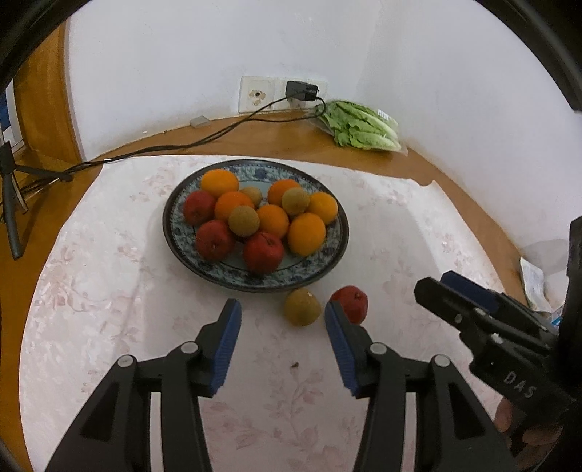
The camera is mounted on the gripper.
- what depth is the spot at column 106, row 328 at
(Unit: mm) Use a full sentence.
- From the lens, the spot at column 106, row 328 is about 123 mm away.
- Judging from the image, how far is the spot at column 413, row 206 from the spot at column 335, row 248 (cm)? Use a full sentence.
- Measured in 3D, the distance from the spot at column 413, row 206 to the spot at column 335, row 248 is 19.4 cm.
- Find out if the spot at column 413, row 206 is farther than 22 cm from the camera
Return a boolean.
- True
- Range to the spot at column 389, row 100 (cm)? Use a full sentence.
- The camera is separated from the spot at column 389, row 100 by 50.3 cm.
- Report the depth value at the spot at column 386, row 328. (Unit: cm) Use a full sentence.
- The spot at column 386, row 328 lies at roughly 16.9 cm from the camera.
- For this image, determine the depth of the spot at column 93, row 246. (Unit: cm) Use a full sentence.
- The camera is separated from the spot at column 93, row 246 by 16.2 cm.
